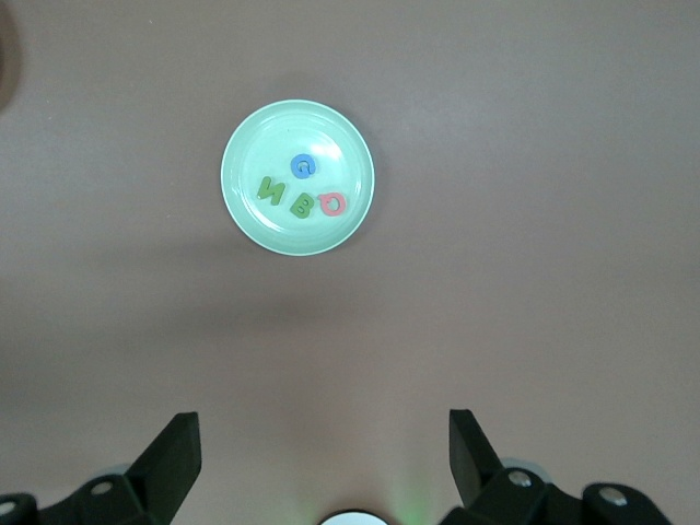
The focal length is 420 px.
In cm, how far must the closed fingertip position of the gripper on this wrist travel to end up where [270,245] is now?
42.3

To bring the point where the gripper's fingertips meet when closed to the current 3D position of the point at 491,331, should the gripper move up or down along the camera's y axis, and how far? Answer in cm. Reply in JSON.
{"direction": "down", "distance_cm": 3.9}

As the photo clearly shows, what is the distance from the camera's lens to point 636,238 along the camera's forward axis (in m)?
0.59

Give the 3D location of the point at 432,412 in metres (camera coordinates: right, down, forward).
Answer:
(0.122, 0.227, 0.644)

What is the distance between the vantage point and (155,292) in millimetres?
602

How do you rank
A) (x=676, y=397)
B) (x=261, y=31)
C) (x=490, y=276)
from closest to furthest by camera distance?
(x=261, y=31), (x=490, y=276), (x=676, y=397)

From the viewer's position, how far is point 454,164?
0.57 meters

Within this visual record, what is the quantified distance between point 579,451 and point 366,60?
661mm

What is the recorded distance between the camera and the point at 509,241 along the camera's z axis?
0.59 m

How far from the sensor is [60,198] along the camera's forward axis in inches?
22.57

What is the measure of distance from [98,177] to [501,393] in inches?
25.68

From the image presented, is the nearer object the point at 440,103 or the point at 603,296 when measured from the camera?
the point at 440,103

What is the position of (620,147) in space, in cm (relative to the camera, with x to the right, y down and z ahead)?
(35.9, -15.7, 56.1)

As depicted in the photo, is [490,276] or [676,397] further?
[676,397]

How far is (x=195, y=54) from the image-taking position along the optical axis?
1.757 ft

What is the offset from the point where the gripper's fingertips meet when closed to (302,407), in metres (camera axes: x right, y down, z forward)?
(-0.065, 0.158, 0.478)

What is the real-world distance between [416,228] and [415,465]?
376 mm

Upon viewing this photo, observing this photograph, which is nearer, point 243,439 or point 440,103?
point 440,103

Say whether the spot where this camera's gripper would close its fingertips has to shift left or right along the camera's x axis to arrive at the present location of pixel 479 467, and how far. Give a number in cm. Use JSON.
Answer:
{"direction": "right", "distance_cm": 4.5}

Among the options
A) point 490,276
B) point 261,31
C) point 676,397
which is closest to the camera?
point 261,31

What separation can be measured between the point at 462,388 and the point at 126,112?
0.61 meters

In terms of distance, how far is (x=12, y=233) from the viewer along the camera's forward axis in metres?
0.58

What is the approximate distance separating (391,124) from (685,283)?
0.48m

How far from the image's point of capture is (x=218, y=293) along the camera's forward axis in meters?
0.60

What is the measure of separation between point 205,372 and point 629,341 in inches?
24.87

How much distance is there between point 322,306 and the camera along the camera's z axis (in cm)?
60.8

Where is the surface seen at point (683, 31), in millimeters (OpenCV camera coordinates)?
(417, -294, 531)
